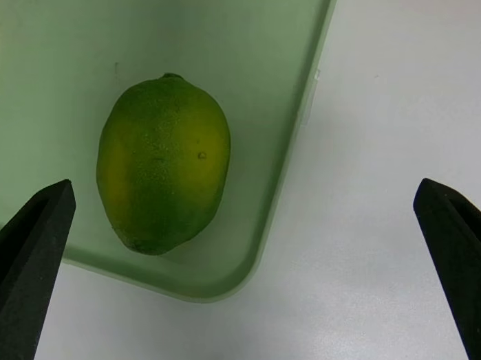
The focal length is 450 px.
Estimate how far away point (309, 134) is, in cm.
24.3
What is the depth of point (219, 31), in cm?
24.4
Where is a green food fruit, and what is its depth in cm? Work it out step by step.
Pixel: (163, 161)
Edge pixels: (144, 254), (179, 75)
Span in the image = √((179 - 144)² + (254 - 75)²) = 182 px
Actual span ≈ 8.3 cm
Distance from the camera = focal length × actual span / span in the image = 450 × 8.3 / 182 = 20.5 cm
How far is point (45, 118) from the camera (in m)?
0.260
